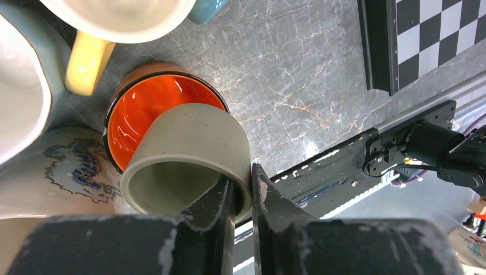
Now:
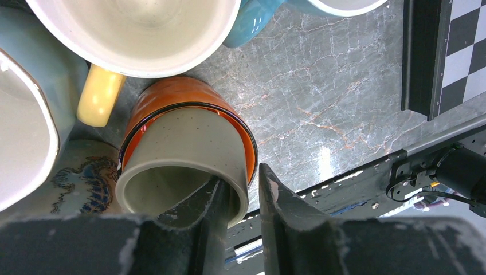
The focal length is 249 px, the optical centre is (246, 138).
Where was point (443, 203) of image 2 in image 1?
[418, 178]
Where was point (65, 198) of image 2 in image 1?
[56, 164]
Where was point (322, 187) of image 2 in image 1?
[303, 167]
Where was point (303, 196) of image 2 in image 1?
[285, 178]
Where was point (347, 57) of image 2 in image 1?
[311, 41]
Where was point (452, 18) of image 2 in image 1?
[397, 1]
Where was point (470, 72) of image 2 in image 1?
[420, 49]
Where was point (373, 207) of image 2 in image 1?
[353, 184]
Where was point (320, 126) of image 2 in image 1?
[293, 107]
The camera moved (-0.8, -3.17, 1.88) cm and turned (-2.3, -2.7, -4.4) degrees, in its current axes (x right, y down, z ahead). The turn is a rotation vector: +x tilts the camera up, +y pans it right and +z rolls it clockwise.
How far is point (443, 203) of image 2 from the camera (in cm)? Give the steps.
In image 1: (418, 178)
Lens distortion: small
Corrected for the turn = (418, 178) rotated by (2.3, 2.7, 4.4) degrees = (431, 183)
Disparity in y = 183 - 203 = -20 px
Pixels from centre = 183 - 138 = 45 px
Depth = (focal length * move down - pixels from centre * move ahead) / disparity = (249 * (-3.17) - 45 * 1.88) / (-20) = (-789.33 - 84.6) / (-20) = -873.93 / (-20) = 43.7 cm
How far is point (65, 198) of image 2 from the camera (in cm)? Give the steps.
In image 1: (56, 164)
Lens distortion: small
Corrected for the turn = (56, 164) rotated by (2.3, 2.7, 4.4) degrees = (73, 140)
Disparity in y = 140 - 198 = -58 px
Pixels from centre = 140 - 138 = 2 px
Depth = (focal length * move down - pixels from centre * move ahead) / disparity = (249 * (-3.17) - 2 * 1.88) / (-58) = (-789.33 - 3.76) / (-58) = -793.09 / (-58) = 13.7 cm
